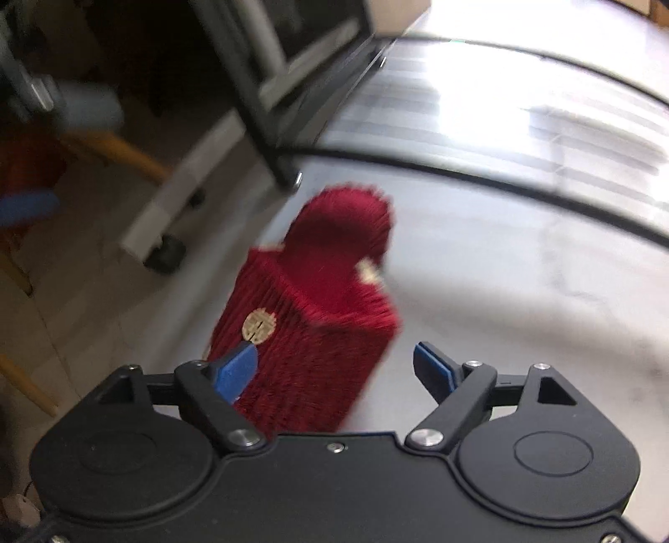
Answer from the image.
Which of the surface at (399,353) and the surface at (435,436) is at the greater distance from the camera?
The surface at (399,353).
Which lies at a shorter distance from the camera: the surface at (174,324) or the surface at (399,72)?
The surface at (174,324).
From the camera's point of view, which is nearer: the surface at (515,297) or the surface at (235,249)?
The surface at (515,297).
Tell me if the surface at (423,207) is beyond 60 cm from the camera. Yes or no?
No.
